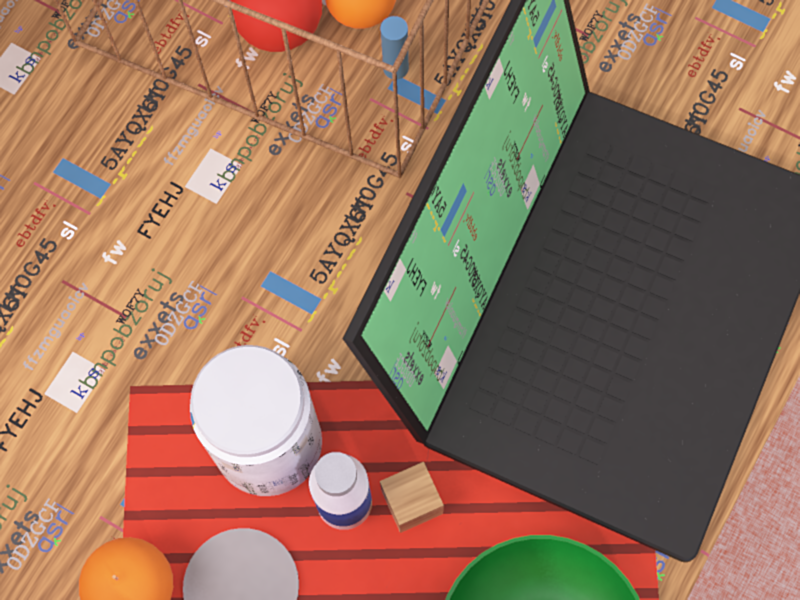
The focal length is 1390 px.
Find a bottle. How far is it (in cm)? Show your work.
Location: (341, 490)
Opposite edges: (313, 497), (368, 484)
Size in the image = √((368 − 313)² + (497 − 484)²) = 57 px
Real size ≈ 4.2 cm
Distance = focal length × real size / size in the image = 1390 × 4.2 / 57 = 102.4 cm
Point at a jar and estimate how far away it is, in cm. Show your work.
Location: (256, 420)
Opposite edges: (199, 439), (311, 402)
Size in the image = √((311 − 199)² + (439 − 402)²) = 118 px
Real size ≈ 8.5 cm
Distance = focal length × real size / size in the image = 1390 × 8.5 / 118 = 100.1 cm
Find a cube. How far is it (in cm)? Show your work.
Location: (412, 497)
Opposite edges: (400, 472), (423, 522)
Size in the image = √((423 − 400)² + (522 − 472)²) = 55 px
Real size ≈ 4.3 cm
Distance = focal length × real size / size in the image = 1390 × 4.3 / 55 = 108.7 cm
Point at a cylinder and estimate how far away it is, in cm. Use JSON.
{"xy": [394, 43], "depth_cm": 117.0}
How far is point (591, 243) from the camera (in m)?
1.16
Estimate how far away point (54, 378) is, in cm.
114.6
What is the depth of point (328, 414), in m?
1.13
